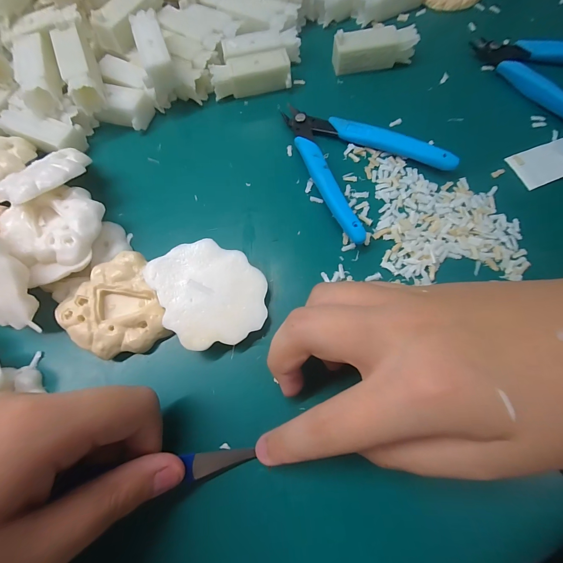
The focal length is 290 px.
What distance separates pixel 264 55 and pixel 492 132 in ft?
0.584

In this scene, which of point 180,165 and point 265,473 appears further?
point 180,165

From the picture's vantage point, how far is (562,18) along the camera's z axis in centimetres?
24.6

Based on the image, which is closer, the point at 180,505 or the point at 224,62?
the point at 180,505

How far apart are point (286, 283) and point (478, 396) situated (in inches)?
4.30

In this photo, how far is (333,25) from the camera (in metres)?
0.257

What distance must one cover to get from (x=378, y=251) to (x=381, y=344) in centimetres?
8.5

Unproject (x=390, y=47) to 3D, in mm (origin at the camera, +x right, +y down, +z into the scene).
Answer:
(83, -179, 219)

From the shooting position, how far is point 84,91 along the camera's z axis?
7.71 inches

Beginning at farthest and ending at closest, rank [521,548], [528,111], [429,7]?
1. [429,7]
2. [528,111]
3. [521,548]

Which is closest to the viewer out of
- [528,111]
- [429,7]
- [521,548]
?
[521,548]

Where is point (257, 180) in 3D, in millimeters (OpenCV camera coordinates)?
(-17, -72, 206)

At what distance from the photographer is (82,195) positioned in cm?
17.8

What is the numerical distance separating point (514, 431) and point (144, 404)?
14.0 cm

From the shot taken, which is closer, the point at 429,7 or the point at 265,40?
the point at 265,40

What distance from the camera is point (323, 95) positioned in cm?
23.0

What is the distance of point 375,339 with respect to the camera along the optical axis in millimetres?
111

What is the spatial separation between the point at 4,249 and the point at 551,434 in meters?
0.245

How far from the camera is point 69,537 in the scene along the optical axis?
0.319 feet

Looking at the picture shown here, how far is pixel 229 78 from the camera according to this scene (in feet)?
0.716

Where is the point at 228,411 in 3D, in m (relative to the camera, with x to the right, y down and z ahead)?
(-0.029, 0.071, 0.157)

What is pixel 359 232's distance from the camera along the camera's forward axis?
17.3 centimetres

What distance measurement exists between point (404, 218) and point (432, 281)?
4.4 cm
